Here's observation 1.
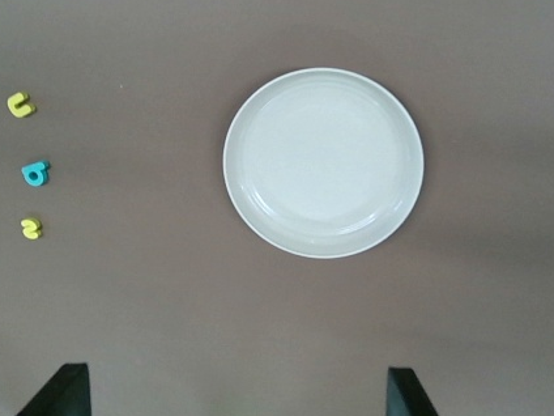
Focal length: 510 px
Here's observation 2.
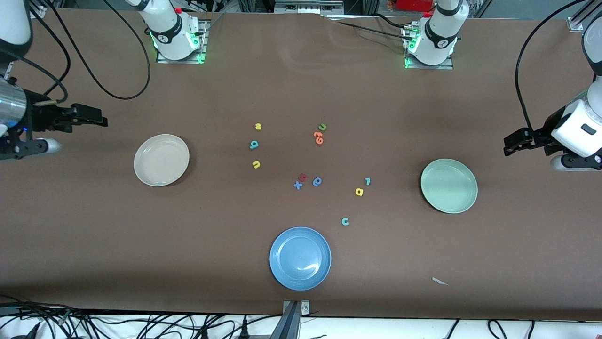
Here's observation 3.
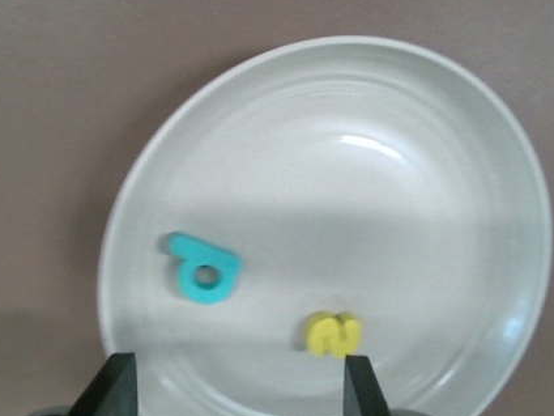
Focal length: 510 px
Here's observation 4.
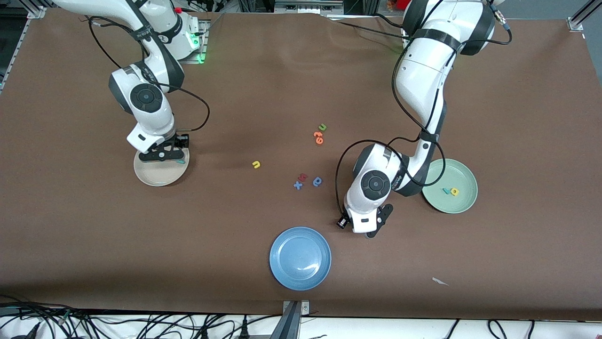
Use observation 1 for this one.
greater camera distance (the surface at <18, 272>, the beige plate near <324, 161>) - the surface at <18, 272>
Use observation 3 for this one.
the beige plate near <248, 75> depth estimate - 18.7 centimetres
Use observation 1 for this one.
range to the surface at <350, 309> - 58.5 centimetres
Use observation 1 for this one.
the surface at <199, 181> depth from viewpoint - 55.6 centimetres
